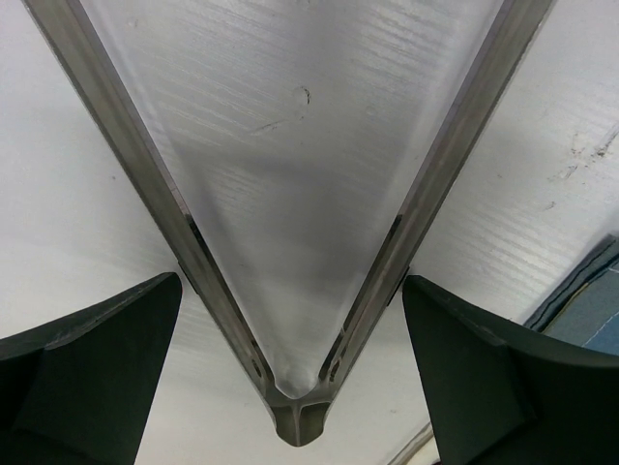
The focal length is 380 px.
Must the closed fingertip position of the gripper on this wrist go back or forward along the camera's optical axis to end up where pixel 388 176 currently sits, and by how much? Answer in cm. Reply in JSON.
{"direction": "back", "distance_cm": 2.2}

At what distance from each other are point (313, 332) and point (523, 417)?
4.10 inches

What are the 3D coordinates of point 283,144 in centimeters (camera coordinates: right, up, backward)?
(-0.7, 3.0, -12.3)

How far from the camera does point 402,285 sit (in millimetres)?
152

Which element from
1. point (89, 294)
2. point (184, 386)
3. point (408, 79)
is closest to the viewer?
point (408, 79)

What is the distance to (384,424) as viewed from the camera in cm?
19.6

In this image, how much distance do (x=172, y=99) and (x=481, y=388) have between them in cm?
11.6

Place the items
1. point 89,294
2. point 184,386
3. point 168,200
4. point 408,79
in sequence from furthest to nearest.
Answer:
point 184,386 > point 89,294 > point 168,200 > point 408,79

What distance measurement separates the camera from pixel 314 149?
0.405 feet

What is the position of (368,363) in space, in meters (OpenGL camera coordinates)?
(0.029, -0.057, -0.173)

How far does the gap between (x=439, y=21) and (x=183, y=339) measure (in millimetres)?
155

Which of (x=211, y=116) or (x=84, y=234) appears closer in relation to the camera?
(x=211, y=116)

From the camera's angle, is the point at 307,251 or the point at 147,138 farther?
the point at 307,251

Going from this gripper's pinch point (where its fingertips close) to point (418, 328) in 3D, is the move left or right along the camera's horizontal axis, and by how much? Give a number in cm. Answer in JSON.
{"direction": "right", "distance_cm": 4.4}

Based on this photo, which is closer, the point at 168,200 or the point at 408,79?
the point at 408,79

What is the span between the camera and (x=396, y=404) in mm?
187

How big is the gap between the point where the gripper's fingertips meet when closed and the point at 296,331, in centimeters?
2.8

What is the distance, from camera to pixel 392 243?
0.460 ft

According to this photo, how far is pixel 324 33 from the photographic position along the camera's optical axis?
106 mm

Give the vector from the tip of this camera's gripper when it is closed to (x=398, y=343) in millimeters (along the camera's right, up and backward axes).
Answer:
(47, -29, -17)

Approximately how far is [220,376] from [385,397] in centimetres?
8.1

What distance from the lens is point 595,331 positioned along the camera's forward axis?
15.3cm

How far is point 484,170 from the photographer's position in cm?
12.5

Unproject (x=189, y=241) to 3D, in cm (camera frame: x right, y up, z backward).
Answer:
(-4.4, -0.1, -14.2)

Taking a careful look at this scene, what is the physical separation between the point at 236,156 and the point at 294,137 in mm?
21

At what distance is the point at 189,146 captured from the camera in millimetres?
124

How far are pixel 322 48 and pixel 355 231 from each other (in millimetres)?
61
